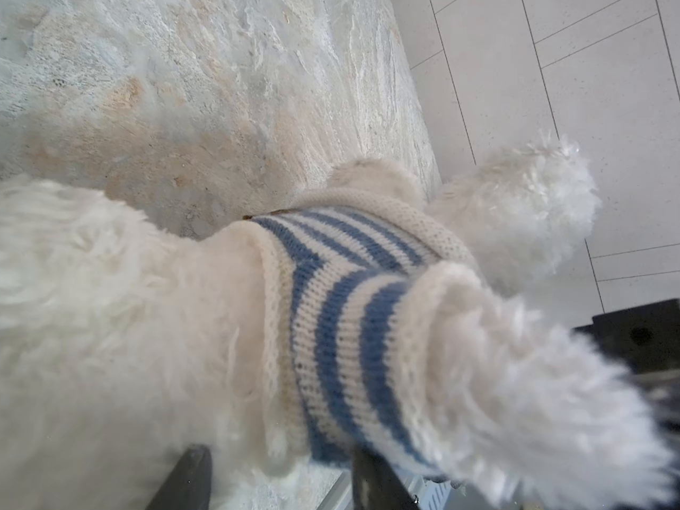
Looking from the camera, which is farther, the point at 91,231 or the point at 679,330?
the point at 679,330

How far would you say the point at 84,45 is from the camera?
0.631 ft

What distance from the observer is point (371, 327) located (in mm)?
78

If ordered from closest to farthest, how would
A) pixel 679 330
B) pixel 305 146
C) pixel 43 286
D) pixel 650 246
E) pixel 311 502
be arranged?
pixel 43 286 < pixel 679 330 < pixel 311 502 < pixel 305 146 < pixel 650 246

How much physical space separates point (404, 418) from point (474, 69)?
717mm

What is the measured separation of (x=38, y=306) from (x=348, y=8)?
544 millimetres

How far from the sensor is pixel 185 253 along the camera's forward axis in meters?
0.10

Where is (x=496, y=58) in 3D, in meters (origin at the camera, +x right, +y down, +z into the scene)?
(0.254, -0.310, 0.652)

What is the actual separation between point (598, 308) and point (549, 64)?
1.253 feet

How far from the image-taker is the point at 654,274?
25.02 inches

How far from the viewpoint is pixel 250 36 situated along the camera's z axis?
1.047 ft

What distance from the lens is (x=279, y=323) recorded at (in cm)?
8.9

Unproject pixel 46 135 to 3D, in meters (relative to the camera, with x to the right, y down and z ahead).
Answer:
(-0.159, -0.060, 0.168)

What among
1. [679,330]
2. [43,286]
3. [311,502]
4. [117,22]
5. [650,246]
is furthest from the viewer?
[650,246]

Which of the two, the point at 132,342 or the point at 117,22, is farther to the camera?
the point at 117,22

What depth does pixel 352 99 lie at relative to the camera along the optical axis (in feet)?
1.51

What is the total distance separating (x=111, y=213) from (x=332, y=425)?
3.15 inches

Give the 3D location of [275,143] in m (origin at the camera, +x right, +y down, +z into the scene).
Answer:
(-0.062, -0.096, 0.322)

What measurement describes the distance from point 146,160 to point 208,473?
0.19 metres

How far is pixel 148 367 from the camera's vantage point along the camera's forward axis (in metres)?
0.09

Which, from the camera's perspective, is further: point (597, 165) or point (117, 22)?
point (597, 165)

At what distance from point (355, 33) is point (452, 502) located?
584mm

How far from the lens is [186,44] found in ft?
0.84
